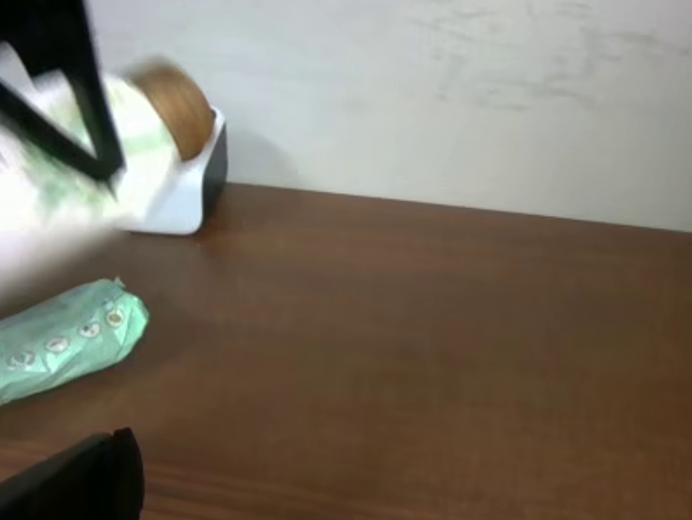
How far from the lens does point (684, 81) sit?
52.9cm

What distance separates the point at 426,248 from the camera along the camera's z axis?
53.6 cm

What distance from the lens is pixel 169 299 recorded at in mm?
448

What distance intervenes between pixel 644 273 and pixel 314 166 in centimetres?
36.0

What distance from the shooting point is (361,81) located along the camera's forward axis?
58.4 centimetres

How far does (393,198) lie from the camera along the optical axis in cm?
63.8

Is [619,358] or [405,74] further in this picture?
[405,74]

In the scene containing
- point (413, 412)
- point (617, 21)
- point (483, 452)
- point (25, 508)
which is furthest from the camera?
point (617, 21)

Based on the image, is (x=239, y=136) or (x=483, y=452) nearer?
(x=483, y=452)

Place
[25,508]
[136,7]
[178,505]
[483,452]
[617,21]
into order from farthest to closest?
1. [136,7]
2. [617,21]
3. [483,452]
4. [178,505]
5. [25,508]

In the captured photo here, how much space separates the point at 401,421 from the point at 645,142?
0.422m

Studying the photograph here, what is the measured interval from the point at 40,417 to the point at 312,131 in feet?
1.271

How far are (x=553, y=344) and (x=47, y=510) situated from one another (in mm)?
384

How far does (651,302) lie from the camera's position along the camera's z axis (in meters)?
0.466

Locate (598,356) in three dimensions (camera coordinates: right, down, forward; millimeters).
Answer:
(186, 71, 398)

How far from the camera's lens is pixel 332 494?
292mm

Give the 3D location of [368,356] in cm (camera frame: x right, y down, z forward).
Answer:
(1.7, 6.7, 39.1)

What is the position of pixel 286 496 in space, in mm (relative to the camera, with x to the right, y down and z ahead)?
(-29, 120, 291)

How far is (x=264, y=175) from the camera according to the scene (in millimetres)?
651

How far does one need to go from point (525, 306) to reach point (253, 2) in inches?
15.42

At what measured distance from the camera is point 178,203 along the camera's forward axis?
522mm

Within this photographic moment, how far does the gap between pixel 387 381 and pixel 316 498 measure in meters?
0.099

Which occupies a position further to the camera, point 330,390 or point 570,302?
point 570,302
